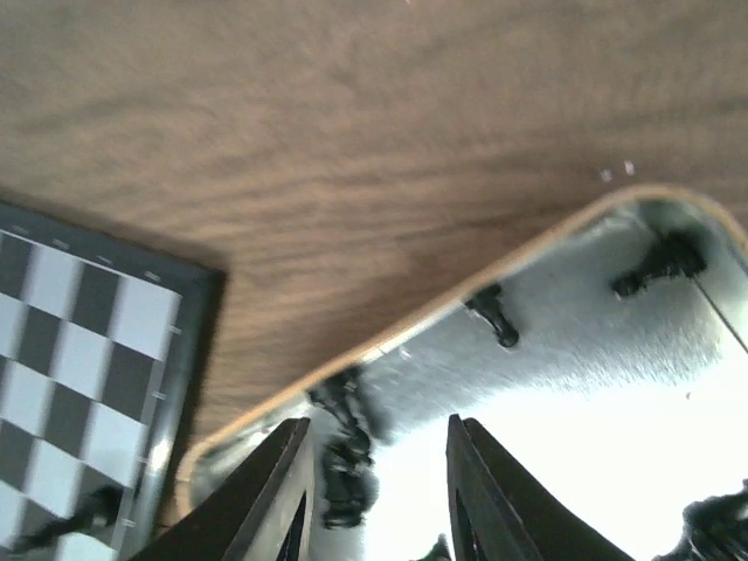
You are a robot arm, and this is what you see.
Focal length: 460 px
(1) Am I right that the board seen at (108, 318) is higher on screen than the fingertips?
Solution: Yes.
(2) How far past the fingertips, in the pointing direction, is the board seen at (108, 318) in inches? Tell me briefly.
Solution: About 5 inches, forward only.
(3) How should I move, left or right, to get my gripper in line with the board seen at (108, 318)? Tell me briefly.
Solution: Left!
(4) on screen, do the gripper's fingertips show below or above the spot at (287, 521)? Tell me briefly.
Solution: The gripper's fingertips appear above the spot at (287, 521) in the image.
